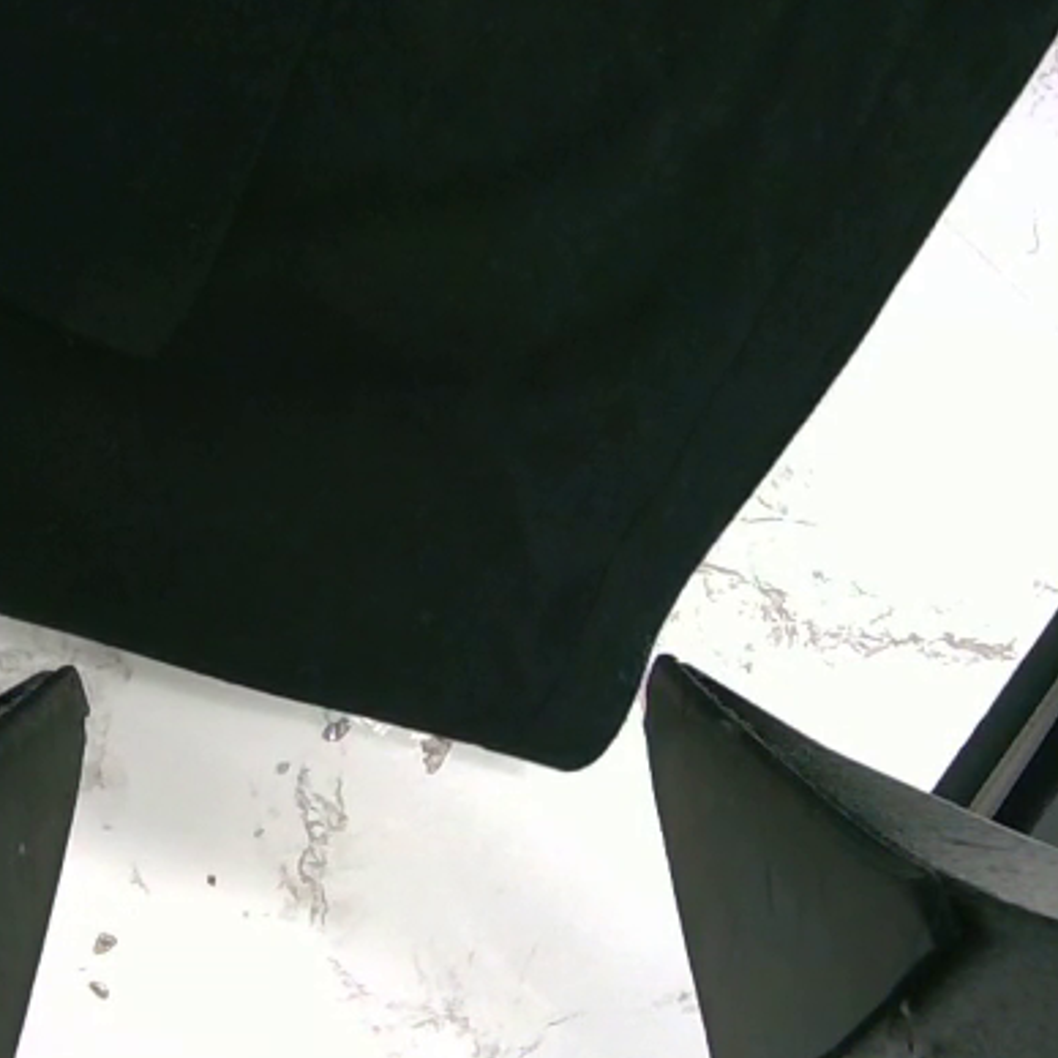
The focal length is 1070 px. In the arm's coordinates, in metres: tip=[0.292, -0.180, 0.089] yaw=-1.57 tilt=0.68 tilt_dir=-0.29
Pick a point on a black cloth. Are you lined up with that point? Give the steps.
Black cloth: at (306, 301)
Where the gripper would land if it went straight down: (282, 564)
Gap right in the picture: about 0.006 m
Gap up in the picture: about 0.053 m
Picture right, in the arm's axes = (cos(yaw), sin(yaw)) = (cos(-1.57), sin(-1.57)) = (0.001, -1.000)
Picture up, in the arm's axes = (-sin(yaw), cos(yaw)) = (1.000, 0.001)
Move = gap right * picture right + gap up * picture up = 0.006 * (0.001, -1.000) + 0.053 * (1.000, 0.001) = (0.053, -0.006) m
Target = tip + move = (0.292, -0.180) + (0.053, -0.006) = (0.345, -0.186) m
Distance to move = sqrt(0.053^2 + (-0.006)^2) = 0.053 m
Lined up (within 0.02 m)? 0.053 >= 0.02, so no
